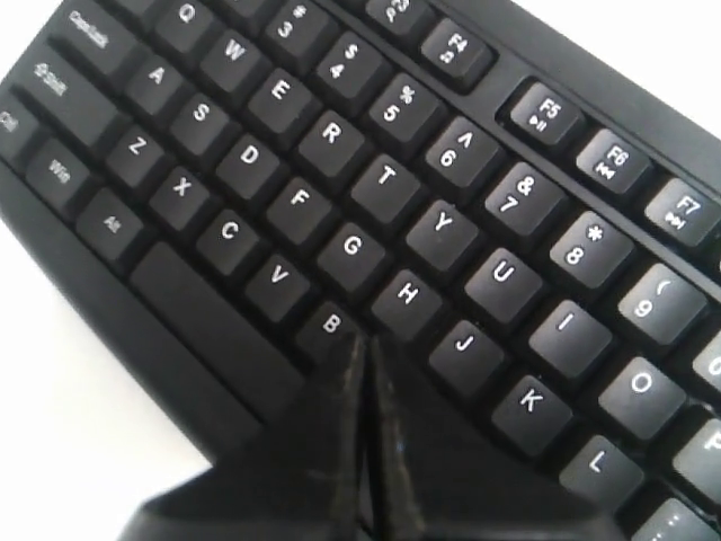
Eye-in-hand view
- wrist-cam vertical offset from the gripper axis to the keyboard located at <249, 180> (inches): 1.5 up
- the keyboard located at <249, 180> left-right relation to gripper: left
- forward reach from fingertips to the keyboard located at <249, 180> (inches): 1.9
